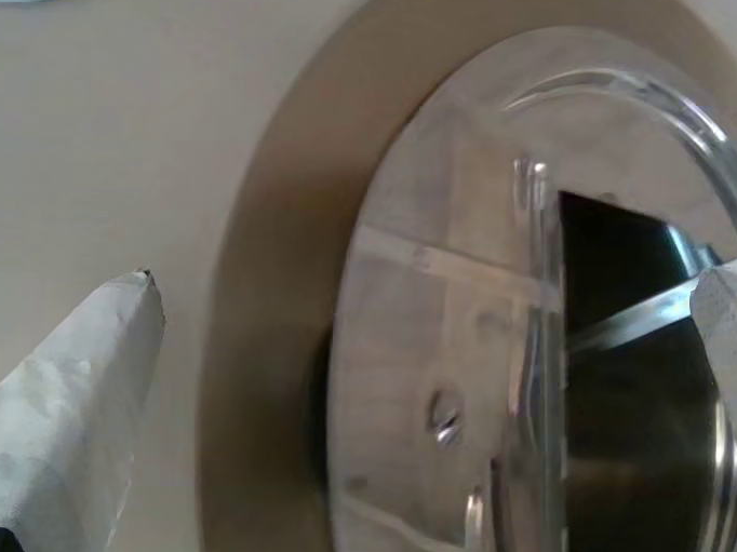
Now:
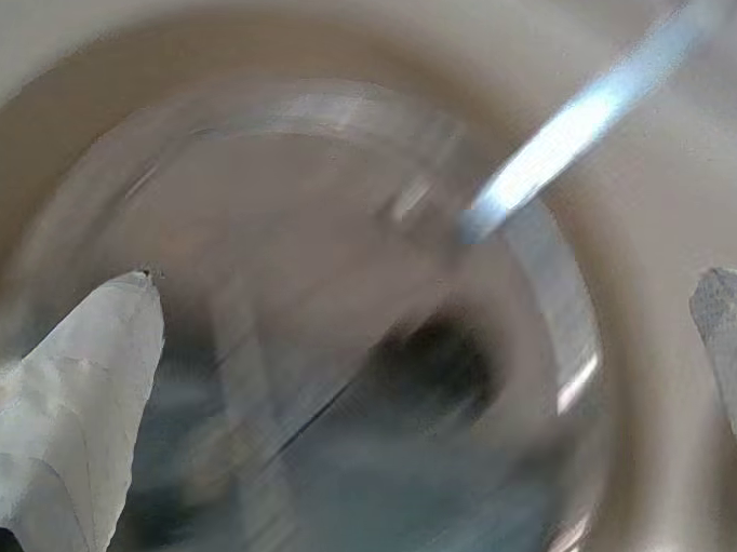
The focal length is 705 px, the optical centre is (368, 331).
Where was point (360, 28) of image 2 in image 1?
[689, 21]
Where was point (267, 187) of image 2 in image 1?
[592, 170]
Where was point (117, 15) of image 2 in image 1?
out of view
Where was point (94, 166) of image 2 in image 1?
[447, 89]
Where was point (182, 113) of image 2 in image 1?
[534, 57]
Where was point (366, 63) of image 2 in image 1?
[691, 61]
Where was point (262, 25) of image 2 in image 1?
out of view
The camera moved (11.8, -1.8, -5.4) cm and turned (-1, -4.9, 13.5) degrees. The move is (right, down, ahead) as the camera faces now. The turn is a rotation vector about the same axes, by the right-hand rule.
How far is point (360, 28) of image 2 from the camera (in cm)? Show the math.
Match in image 1: (689, 21)
Lens distortion: small
Without the rotation = (689, 21) rotated by (1, 4.9, -13.5) degrees = (679, -83)
Disparity in x = 679 - 360 = 319 px
Pixels from centre = 679 - 368 = 311 px
Depth = (focal length * move right - pixels from centre * move ahead) / disparity = (705 * 11.8 - 311 * (-5.4)) / 319 = (8319 - (-1679.4)) / 319 = 9998.4 / 319 = 31.3 cm
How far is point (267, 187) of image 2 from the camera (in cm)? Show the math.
Match in image 1: (592, 170)
Lens distortion: small
Without the rotation = (592, 170) rotated by (1, 4.9, -13.5) degrees = (614, 95)
Disparity in x = 614 - 267 = 347 px
Pixels from centre = 614 - 368 = 246 px
Depth = (focal length * move right - pixels from centre * move ahead) / disparity = (705 * 11.8 - 246 * (-5.4)) / 347 = (8319 - (-1328.4)) / 347 = 9647.4 / 347 = 27.8 cm
